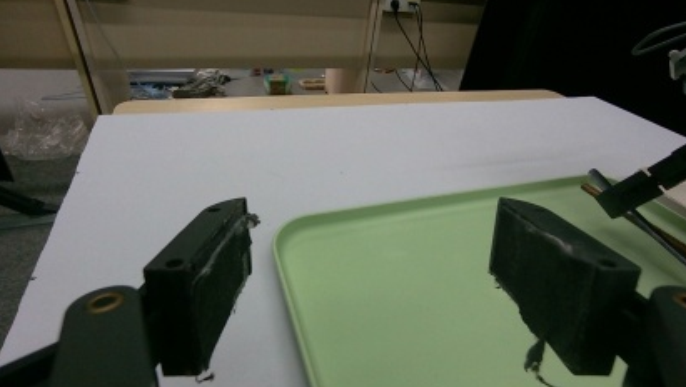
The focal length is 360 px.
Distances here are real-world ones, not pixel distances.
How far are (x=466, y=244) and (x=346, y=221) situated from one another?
102mm

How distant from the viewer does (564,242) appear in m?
0.075

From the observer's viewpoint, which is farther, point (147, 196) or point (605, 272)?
point (147, 196)

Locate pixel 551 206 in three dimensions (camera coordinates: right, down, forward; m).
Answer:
(0.207, 0.012, 0.357)

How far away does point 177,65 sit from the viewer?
1643 mm

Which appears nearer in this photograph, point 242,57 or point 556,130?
point 556,130

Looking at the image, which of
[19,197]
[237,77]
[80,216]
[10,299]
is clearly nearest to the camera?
[80,216]

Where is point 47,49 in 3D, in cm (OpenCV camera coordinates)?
(-118.2, -57.8, 144.4)

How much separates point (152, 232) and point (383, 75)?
198.4cm

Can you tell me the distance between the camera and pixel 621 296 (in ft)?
0.219

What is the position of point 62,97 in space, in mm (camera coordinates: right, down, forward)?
(-1484, -508, 1907)

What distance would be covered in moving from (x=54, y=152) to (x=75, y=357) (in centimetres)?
199.6

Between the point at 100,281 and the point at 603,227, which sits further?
the point at 603,227

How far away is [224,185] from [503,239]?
0.291 m

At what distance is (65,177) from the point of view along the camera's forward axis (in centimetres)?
148.3

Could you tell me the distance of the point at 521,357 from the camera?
222 mm

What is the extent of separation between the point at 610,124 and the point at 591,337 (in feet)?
2.014

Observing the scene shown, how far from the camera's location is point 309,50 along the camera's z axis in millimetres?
1724

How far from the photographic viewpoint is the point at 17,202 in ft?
3.874

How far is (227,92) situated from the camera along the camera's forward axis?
231.8cm

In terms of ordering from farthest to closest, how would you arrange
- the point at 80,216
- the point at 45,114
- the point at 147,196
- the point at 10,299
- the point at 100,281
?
the point at 45,114 > the point at 10,299 > the point at 147,196 > the point at 80,216 > the point at 100,281

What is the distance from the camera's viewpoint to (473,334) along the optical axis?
232 millimetres

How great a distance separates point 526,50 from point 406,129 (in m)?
1.024
